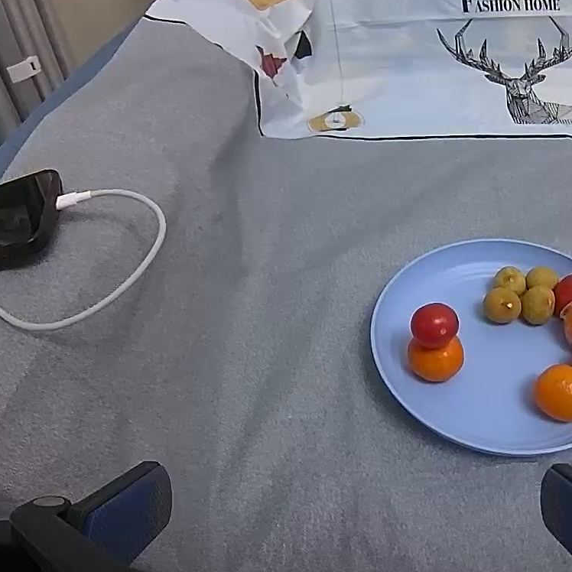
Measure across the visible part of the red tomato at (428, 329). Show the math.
True size ≈ 3.1 cm
Edges: (416, 341), (451, 309)
Apparent size = √((451 - 416)² + (341 - 309)²) = 47 px
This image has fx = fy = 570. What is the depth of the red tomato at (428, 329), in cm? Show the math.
Distance = focal length · true size / apparent size = 570 · 3.1 / 47 = 37.6 cm
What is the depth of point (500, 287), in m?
0.423
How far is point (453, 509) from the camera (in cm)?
33.0
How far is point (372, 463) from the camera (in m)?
0.354
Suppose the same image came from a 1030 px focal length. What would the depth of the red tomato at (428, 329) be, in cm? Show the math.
Distance = focal length · true size / apparent size = 1030 · 3.1 / 47 = 67.9 cm
